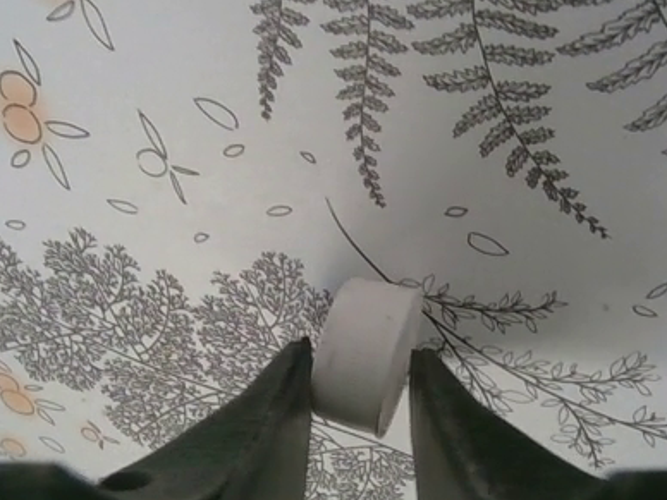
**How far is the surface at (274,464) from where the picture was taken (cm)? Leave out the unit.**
8.9

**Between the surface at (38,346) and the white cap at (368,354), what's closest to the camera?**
white cap at (368,354)

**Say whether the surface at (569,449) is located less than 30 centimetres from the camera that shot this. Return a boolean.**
true

